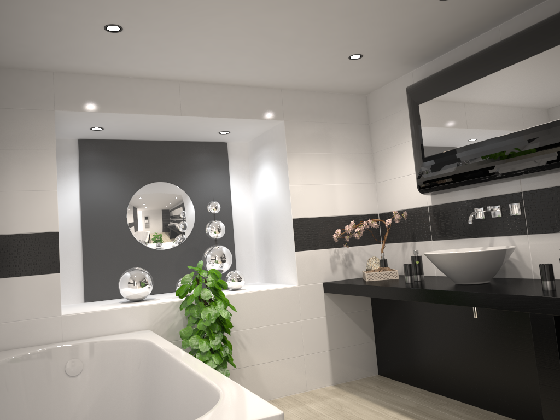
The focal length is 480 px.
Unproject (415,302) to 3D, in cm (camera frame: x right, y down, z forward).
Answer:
(106, 85, 378)

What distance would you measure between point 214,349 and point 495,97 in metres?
2.41

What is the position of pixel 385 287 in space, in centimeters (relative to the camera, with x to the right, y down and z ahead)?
(73, 65, 336)

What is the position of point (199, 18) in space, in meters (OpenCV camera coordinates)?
(-0.46, -1.02, 2.81)

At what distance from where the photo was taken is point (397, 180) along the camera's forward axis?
4.21 meters

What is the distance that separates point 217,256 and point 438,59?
2.39 metres

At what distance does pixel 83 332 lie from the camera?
3.26 m

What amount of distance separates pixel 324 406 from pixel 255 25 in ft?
8.80

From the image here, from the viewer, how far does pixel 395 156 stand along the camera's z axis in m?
4.23

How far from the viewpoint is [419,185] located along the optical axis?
3.68 m

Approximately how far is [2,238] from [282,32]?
223cm

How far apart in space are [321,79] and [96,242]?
7.73ft

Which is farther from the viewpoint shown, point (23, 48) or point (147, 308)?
point (147, 308)

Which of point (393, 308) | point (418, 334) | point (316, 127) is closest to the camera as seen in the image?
point (418, 334)

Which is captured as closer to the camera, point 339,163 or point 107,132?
point 107,132

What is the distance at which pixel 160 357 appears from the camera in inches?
106

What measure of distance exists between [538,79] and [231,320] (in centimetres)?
263

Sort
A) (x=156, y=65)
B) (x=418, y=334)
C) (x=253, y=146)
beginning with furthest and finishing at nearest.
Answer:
(x=253, y=146) > (x=418, y=334) > (x=156, y=65)

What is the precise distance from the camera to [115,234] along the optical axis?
422 cm

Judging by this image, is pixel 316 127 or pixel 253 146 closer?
pixel 316 127

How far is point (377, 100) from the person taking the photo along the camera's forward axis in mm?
4430

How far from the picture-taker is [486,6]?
9.68ft

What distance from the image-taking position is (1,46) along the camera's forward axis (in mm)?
2957
